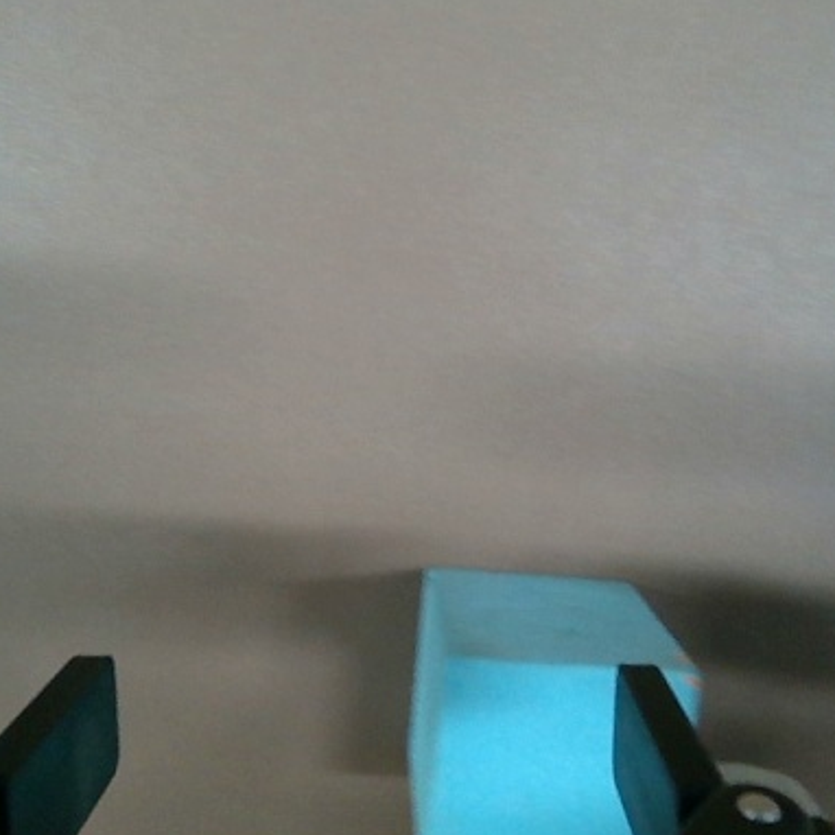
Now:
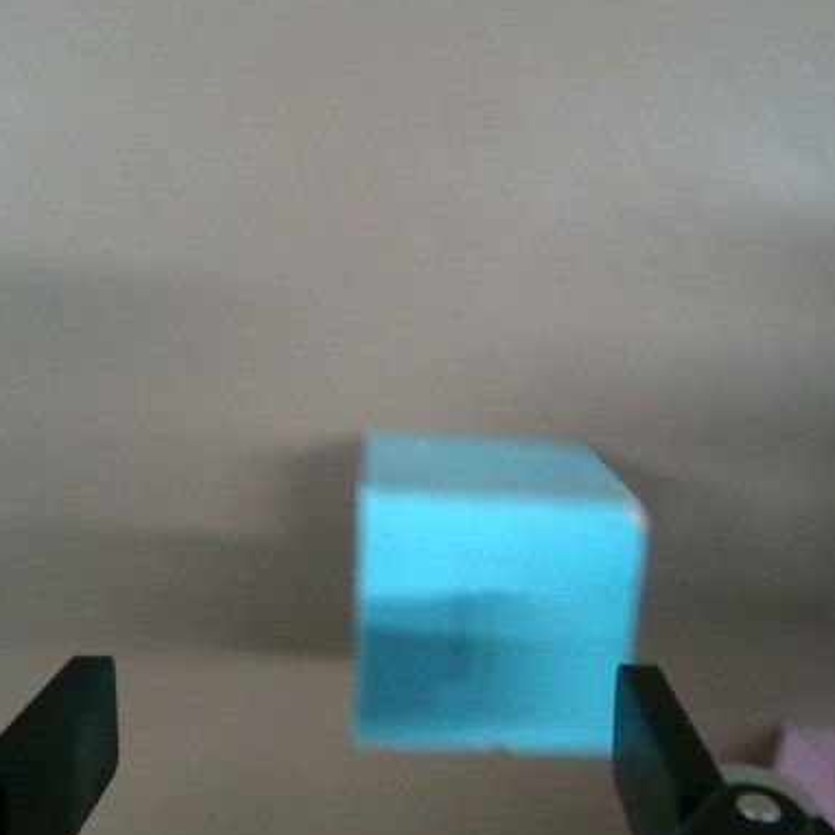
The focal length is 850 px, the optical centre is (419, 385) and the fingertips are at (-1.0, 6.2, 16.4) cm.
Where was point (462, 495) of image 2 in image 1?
[524, 638]
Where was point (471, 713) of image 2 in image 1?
out of view
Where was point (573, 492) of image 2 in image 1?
[627, 641]
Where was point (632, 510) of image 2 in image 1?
[684, 668]
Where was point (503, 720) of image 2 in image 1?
out of view
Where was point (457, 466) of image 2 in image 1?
[512, 596]
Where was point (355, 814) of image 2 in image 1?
out of view
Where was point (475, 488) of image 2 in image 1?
[534, 629]
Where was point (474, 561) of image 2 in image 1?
[535, 704]
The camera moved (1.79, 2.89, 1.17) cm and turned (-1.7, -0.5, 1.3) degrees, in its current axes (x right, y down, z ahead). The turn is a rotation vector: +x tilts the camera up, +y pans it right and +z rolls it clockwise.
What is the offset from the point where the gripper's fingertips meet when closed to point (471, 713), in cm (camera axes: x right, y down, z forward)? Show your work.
Same point in image 1: out of view, so can't triangulate
Depth ≈ 18.1 cm
Right of the camera = (x − centre x) × depth / focal length = (471 − 419) × 18.1 / 850 = 1.1 cm
Down from the camera = (y − centre y) × depth / focal length = (713 − 385) × 18.1 / 850 = 7.0 cm
From the fingertips = (right, down, depth) − fingertips = (1.1, 7.0, 18.1) − (-1.0, 6.2, 16.4) = (2.1, 0.8, 1.7) cm
Between the fingers? no
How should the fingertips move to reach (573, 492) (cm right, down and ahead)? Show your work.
Same point in image 1: (627, 641)
Lens distortion: small
Without the rotation = (627, 641) rotated by (1.7, 0.5, -1.3) degrees = (639, 609)
Disparity in y = 609 − 492 = 117 px
Pixels from centre = 609 − 385 = 224 px
Depth = (focal length × move down − pixels from centre × move ahead) / disparity = (850 × 2.89 − 224 × 1.17) / 117 = (2456.5 − 262.08) / 117 = 2194.42 / 117 = 18.8 cm
Right of the camera = (x − centre x) × depth / focal length = (573 − 419) × 18.8 / 850 = 3.4 cm
Down from the camera = (y − centre y) × depth / focal length = (492 − 385) × 18.8 / 850 = 2.4 cm
From the fingertips = (right, down, depth) − fingertips = (3.4, 2.4, 18.8) − (-1.0, 6.2, 16.4) = (4.4, -3.8, 2.4) cm
Between the fingers? no
